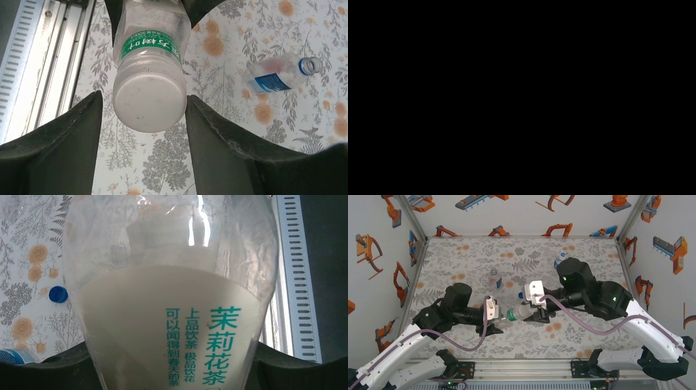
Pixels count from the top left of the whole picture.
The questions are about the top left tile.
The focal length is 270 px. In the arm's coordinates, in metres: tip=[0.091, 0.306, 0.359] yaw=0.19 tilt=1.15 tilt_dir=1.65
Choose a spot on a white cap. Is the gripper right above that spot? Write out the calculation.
White cap: pixel (149, 102)
Spot straight below the gripper: (143, 99)
Gap right in the picture ≈ 0.001 m
Gap up in the picture ≈ -0.003 m
Picture right, in the arm's axes = (cos(yaw), sin(yaw)) = (cos(0.19), sin(0.19)) = (0.982, 0.189)
Picture up, in the arm's axes = (-sin(yaw), cos(yaw)) = (-0.189, 0.982)
Move = gap right · picture right + gap up · picture up = 0.001 · (0.982, 0.189) + (-0.003) · (-0.189, 0.982) = (0.002, -0.003) m
New position = tip + move = (0.091, 0.306) + (0.002, -0.003) = (0.093, 0.303) m
Length of the move = √(0.002² + (-0.003)²) = 0.004 m
Lined up (within 0.02 m)? 0.004 < 0.02, so yes
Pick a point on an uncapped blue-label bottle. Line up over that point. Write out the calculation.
Uncapped blue-label bottle: pixel (279, 76)
Spot straight below the gripper: (143, 99)
Gap right in the picture ≈ 0.287 m
Gap up in the picture ≈ 0.080 m
Picture right, in the arm's axes = (cos(yaw), sin(yaw)) = (cos(0.19), sin(0.19)) = (0.982, 0.189)
Picture up, in the arm's axes = (-sin(yaw), cos(yaw)) = (-0.189, 0.982)
Move = gap right · picture right + gap up · picture up = 0.287 · (0.982, 0.189) + 0.080 · (-0.189, 0.982) = (0.267, 0.133) m
New position = tip + move = (0.091, 0.306) + (0.267, 0.133) = (0.358, 0.439) m
Length of the move = √(0.267² + 0.133²) = 0.298 m
Lined up before the move (within 0.02 m)? 0.298 ≥ 0.02, so no
